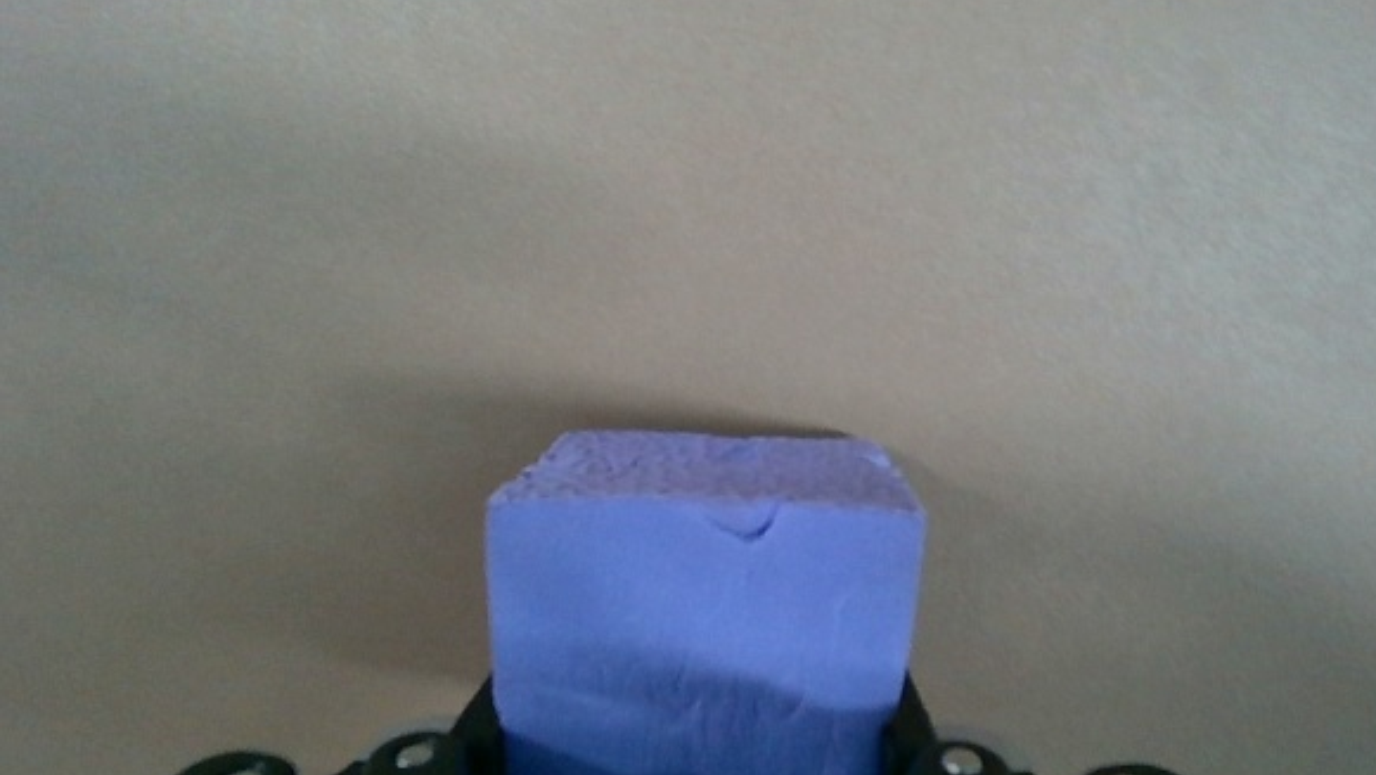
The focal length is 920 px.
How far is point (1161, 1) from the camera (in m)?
0.167
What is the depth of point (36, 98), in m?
0.164
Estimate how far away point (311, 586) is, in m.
0.183
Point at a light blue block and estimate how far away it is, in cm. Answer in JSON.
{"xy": [702, 596], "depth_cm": 12.0}
